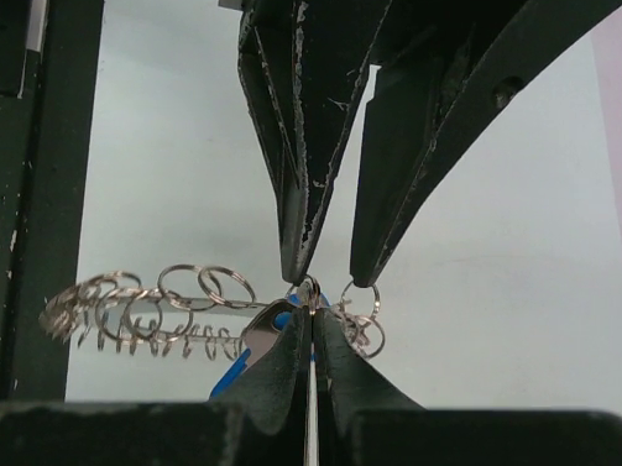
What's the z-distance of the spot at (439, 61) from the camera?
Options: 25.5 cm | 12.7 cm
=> 12.7 cm
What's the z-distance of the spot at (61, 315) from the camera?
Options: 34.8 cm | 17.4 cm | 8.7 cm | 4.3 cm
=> 34.8 cm
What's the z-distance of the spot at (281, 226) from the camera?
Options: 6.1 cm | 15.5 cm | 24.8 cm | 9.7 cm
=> 15.5 cm
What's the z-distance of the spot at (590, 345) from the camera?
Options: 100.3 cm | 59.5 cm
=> 59.5 cm
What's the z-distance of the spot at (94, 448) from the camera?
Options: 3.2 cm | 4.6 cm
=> 3.2 cm
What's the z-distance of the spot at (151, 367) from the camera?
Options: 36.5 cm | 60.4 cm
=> 36.5 cm
